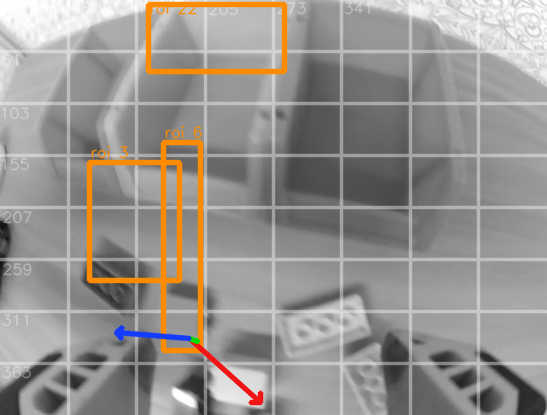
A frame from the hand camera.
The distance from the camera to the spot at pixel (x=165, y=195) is 0.206 meters.
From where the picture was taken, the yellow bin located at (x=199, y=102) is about 0.257 meters away.
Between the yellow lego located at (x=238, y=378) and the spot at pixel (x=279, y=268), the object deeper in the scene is the spot at pixel (x=279, y=268).
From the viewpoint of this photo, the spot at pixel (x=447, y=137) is 0.150 meters away.
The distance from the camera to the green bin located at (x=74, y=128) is 0.249 meters.
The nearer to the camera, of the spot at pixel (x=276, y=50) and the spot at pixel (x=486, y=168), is the spot at pixel (x=276, y=50).
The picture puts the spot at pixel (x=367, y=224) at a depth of 0.179 meters.
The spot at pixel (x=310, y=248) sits 0.221 meters from the camera.
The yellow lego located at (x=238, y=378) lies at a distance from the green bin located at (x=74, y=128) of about 0.295 meters.
